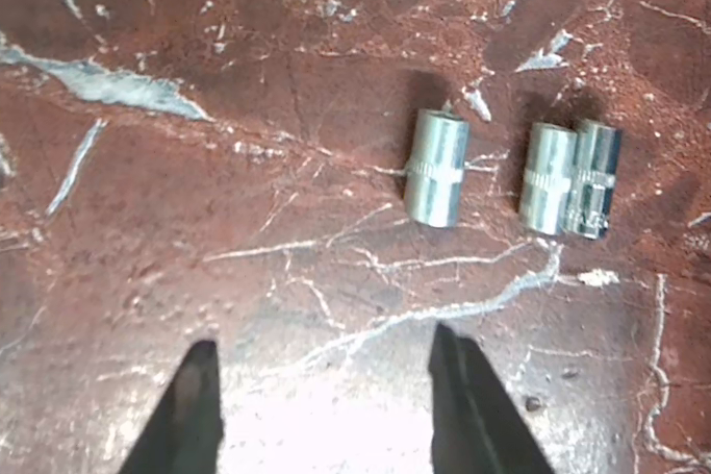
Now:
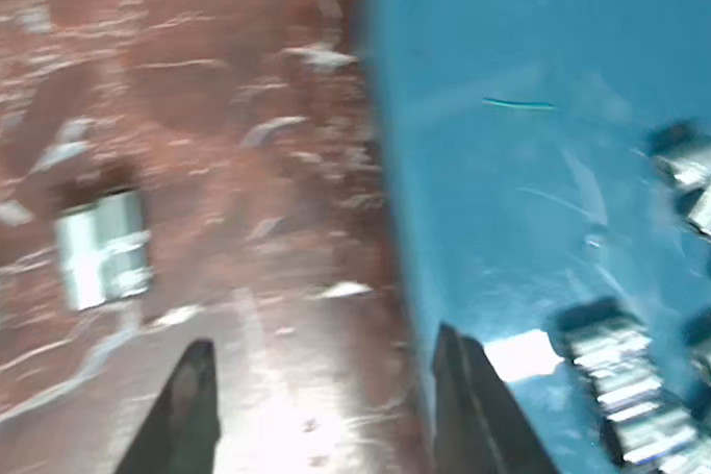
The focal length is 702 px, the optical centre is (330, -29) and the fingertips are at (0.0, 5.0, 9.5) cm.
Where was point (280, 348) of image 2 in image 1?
[678, 352]
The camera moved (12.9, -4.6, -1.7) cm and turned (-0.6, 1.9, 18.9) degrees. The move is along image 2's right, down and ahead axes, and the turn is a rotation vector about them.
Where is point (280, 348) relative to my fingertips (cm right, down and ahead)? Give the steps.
Same point in image 1: (678, 352)
Lens distortion: small
With the camera's turn undone = (678, 352) rotated by (0.6, -1.9, -18.9) degrees = (749, 210)
Disparity in x = 749 - 280 = 469 px
Pixels from centre = 749 - 330 = 419 px
Depth = (focal length · move right - pixels from centre · move ahead) / disparity = (702 · 12.9 - 419 · (-1.7)) / 469 = (9055.8 - (-712.3)) / 469 = 9768.1 / 469 = 20.8 cm
Right of the camera ≈ -1.5 cm
Down from the camera ≈ 10.5 cm
Offset = (right, down, depth) - fingertips = (-1.5, 10.5, 20.8) - (0.0, 5.0, 9.5) = (-1.5, 5.5, 11.3) cm
Between the fingers? no
